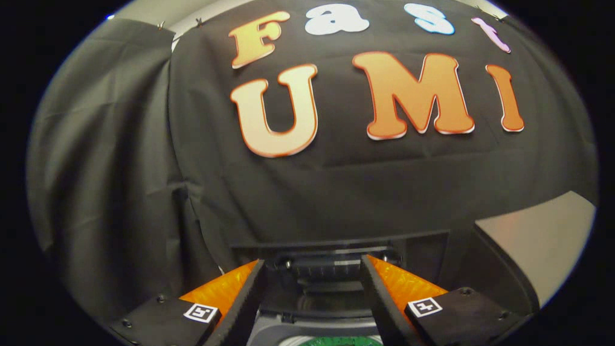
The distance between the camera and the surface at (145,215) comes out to 53 centimetres.
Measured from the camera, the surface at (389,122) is 54 centimetres away.
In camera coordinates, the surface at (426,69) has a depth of 48 centimetres.
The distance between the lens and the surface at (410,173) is 55 centimetres.
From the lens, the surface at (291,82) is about 61 centimetres away.
